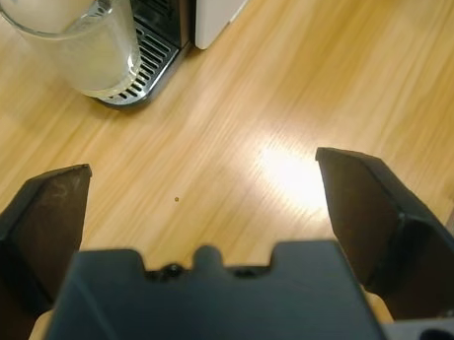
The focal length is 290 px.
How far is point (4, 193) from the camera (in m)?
0.249
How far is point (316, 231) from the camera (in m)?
0.258
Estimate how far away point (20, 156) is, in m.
0.254
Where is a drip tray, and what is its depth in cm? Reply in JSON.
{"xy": [162, 57], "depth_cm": 24.7}
